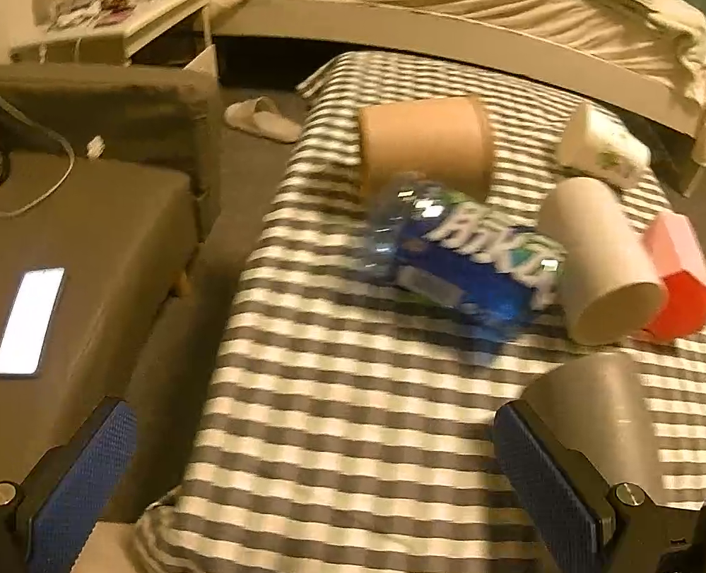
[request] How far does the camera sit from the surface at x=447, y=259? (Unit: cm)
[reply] It's 22.8 cm away.
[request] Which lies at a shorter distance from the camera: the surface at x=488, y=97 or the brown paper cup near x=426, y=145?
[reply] The brown paper cup near x=426, y=145 sits closer.
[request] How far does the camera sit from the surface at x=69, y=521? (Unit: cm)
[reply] Looks like 6.4 cm.
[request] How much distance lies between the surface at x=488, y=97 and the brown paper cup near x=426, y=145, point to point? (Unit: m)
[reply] They're about 0.260 m apart.
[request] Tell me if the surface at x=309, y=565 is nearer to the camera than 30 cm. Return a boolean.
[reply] True
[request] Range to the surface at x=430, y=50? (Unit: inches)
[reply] The surface at x=430, y=50 sits about 45.5 in away.
